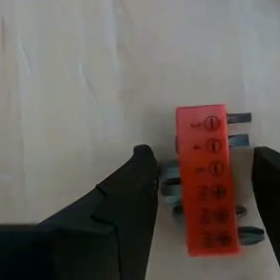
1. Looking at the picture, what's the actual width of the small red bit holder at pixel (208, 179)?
16 millimetres
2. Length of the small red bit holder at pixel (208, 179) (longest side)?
46 millimetres
